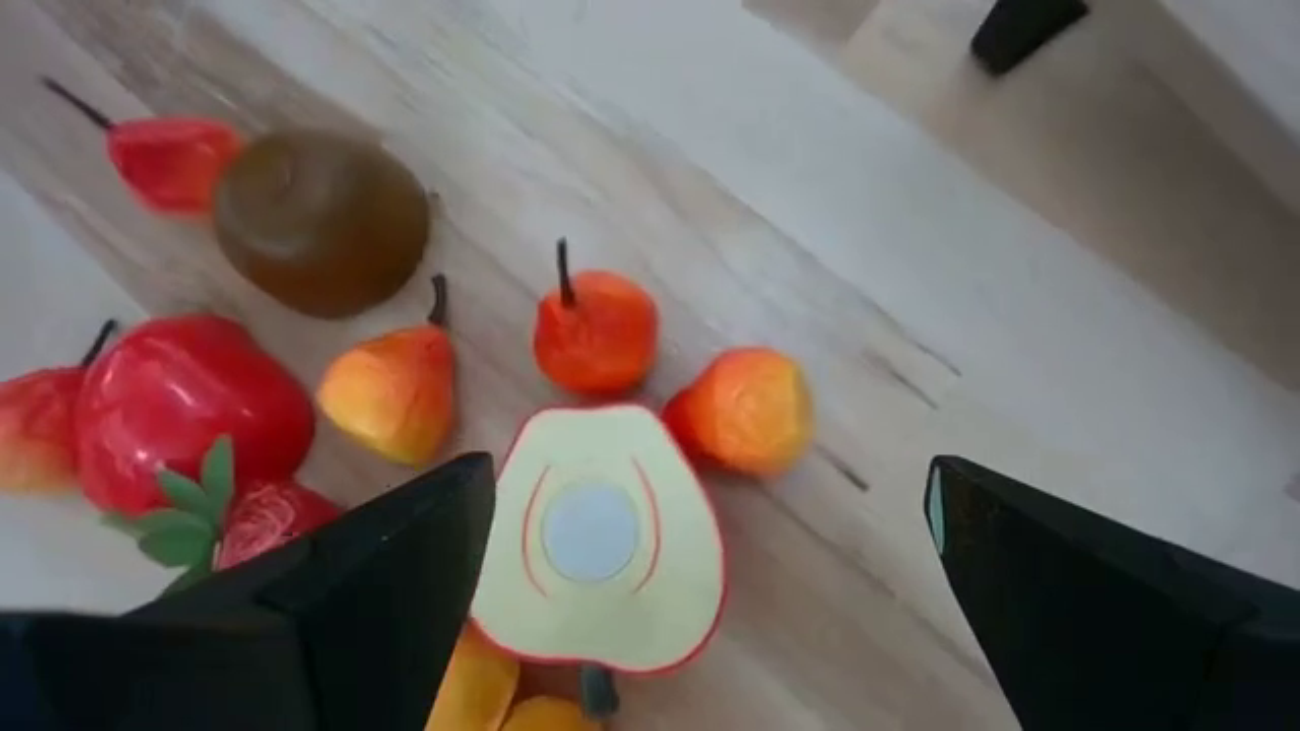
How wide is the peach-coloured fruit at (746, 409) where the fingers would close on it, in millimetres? Looks like 31 millimetres.
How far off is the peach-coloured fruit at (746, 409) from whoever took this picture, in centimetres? 13.9 centimetres from the camera.
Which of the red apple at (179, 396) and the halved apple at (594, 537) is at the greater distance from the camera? The red apple, it's more distant.
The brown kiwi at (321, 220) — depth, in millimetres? 158 millimetres.
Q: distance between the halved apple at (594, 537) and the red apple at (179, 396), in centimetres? ~11.0 centimetres
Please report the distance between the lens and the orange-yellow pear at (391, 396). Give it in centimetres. Maybe 15.1 centimetres.
